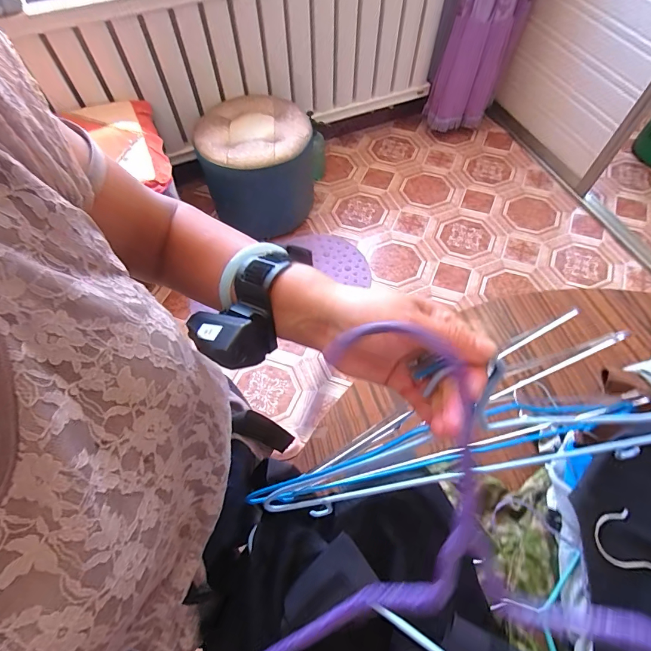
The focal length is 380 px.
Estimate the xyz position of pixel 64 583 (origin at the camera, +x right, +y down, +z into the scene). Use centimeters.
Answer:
(-12.4, 12.2, 18.1)

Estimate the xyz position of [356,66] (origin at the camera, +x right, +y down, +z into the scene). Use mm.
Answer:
(132, -1112, 1641)

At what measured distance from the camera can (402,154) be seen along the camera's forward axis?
6.188ft

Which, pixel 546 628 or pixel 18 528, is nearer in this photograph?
pixel 18 528

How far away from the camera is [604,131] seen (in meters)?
1.506

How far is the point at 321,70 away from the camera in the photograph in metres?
1.633

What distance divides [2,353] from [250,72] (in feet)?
5.431

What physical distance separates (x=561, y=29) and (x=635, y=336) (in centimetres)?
160.0

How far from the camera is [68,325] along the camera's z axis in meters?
0.194

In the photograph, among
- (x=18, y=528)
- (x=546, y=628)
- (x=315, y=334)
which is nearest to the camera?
(x=18, y=528)

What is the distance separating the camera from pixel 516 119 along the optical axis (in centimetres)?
185.6

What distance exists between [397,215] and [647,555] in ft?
4.970

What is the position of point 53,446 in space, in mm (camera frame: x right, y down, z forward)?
(-127, 56, 178)

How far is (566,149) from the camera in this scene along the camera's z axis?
1.680 meters

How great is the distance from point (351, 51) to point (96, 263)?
5.810 ft

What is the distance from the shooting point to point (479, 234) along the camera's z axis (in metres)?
1.640

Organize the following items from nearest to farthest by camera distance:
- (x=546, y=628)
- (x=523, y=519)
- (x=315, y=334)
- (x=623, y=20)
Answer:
(x=315, y=334) → (x=546, y=628) → (x=523, y=519) → (x=623, y=20)

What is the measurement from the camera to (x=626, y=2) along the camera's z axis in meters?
1.278

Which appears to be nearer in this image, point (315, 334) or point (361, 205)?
point (315, 334)

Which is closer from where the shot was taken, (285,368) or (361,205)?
(285,368)

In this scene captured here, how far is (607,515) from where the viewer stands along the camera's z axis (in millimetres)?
403

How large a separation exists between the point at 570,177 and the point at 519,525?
171.0cm

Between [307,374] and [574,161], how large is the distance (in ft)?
4.819
